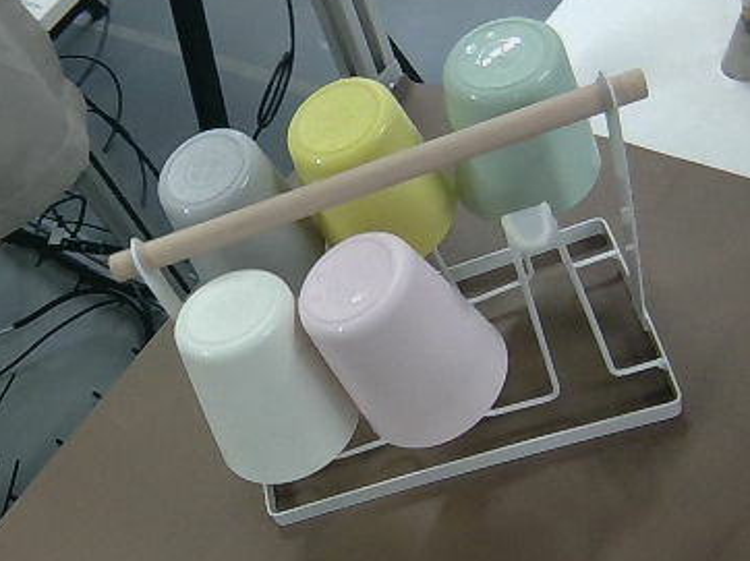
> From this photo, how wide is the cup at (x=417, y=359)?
6.4 cm
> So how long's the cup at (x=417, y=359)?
10.2 cm
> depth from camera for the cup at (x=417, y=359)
41.4 cm
